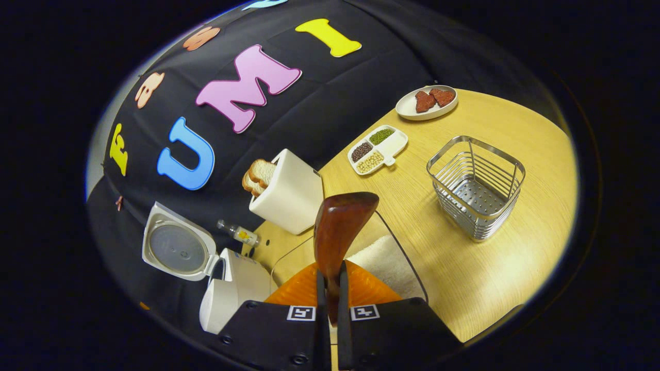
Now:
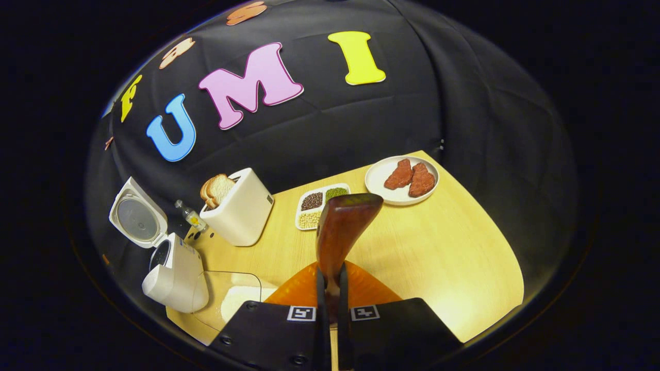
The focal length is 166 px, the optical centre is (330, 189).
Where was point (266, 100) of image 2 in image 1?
[271, 90]
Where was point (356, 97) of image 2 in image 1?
[348, 65]
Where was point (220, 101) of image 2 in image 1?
[226, 108]
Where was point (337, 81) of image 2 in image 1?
[326, 58]
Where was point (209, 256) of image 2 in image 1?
[273, 263]
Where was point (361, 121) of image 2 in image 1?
[363, 82]
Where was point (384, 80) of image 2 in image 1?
[361, 47]
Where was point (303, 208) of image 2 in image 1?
[356, 160]
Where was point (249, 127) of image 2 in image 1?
[265, 121]
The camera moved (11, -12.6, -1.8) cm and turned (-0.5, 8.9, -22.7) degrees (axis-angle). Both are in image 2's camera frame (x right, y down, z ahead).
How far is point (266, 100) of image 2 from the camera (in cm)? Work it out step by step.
In image 1: (271, 90)
Lens distortion: too large to triangulate
Depth ≈ 46.3 cm
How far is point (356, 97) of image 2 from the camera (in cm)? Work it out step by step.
In image 1: (348, 65)
Lens distortion: too large to triangulate
Depth ≈ 49.8 cm
